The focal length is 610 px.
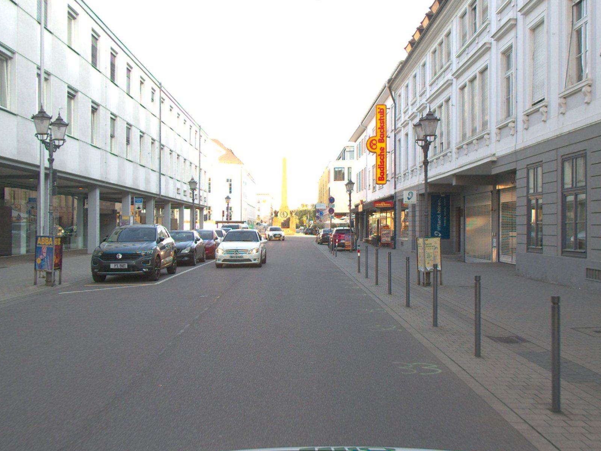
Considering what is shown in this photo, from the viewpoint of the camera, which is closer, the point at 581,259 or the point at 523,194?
the point at 581,259

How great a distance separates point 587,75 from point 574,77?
1163 millimetres

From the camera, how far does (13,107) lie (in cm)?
2225

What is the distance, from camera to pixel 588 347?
312 inches

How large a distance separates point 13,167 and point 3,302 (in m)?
11.3

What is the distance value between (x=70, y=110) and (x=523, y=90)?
799 inches

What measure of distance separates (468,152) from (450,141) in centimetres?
374

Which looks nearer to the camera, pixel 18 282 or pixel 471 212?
pixel 18 282

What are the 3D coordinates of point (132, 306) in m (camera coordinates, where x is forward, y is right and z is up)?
(11.85, -3.25, -1.49)

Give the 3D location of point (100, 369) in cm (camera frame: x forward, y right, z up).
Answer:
(656, -214, -147)

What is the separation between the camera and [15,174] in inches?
1010

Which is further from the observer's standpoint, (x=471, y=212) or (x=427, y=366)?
(x=471, y=212)

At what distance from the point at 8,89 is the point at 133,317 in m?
15.5

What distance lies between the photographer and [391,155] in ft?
147

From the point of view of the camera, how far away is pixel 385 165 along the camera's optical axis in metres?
45.4

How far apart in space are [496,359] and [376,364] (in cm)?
156

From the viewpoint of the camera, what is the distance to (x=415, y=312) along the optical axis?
11133mm

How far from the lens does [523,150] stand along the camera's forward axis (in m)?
18.8

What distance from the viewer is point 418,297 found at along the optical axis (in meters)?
13.7

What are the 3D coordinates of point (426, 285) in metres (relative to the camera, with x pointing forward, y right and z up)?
(16.19, 3.39, -1.52)

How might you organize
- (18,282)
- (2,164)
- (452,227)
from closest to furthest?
1. (18,282)
2. (2,164)
3. (452,227)

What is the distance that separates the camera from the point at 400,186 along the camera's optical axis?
134 feet

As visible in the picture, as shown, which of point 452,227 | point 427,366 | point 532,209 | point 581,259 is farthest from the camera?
point 452,227
